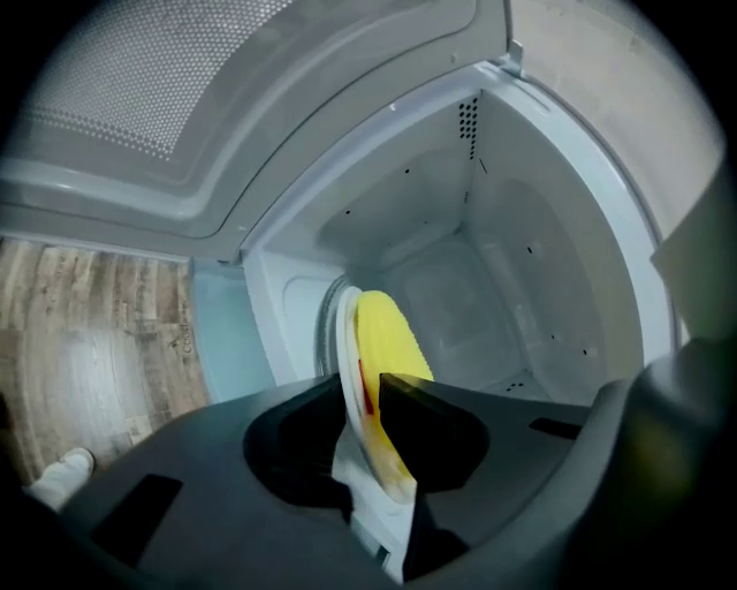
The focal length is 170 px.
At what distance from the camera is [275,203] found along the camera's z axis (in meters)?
0.096

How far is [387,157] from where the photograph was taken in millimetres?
91

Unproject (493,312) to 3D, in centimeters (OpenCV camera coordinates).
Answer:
(21.3, 3.6, 25.1)

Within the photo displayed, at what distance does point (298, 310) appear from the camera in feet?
0.413

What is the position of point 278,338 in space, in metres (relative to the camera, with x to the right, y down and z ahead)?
(-0.057, 0.031, 0.106)

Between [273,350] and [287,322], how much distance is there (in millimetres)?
22

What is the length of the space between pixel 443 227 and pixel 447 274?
0.084m

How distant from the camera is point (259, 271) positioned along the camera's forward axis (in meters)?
0.116

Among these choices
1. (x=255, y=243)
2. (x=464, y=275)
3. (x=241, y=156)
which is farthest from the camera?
(x=464, y=275)

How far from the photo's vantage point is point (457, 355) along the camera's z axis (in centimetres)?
27.2

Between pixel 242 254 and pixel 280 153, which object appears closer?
pixel 280 153

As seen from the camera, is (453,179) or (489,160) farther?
(453,179)

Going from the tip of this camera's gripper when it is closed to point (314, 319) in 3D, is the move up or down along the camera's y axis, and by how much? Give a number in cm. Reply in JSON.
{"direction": "up", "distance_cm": 3.0}

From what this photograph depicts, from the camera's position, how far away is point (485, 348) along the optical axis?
255mm

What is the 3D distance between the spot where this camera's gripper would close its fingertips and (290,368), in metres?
0.056

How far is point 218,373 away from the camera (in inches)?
3.62

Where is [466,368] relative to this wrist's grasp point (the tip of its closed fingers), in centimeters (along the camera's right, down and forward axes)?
(16.9, 8.1, 15.4)

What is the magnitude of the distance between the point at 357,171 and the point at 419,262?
23.6cm

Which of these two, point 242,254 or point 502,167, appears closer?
point 502,167

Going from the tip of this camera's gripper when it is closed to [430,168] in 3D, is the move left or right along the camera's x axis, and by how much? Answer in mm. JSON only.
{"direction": "right", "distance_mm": 42}

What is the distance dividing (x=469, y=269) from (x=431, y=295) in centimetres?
8.0

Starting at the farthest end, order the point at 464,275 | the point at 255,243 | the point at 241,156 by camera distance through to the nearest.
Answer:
the point at 464,275 > the point at 255,243 > the point at 241,156

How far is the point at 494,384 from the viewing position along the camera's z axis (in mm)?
240

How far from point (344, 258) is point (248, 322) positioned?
0.126 meters

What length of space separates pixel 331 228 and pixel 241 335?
11.4cm

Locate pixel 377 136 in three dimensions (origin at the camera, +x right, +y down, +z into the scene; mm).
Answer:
(7, -85, 77)

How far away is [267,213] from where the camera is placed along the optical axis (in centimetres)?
10.0
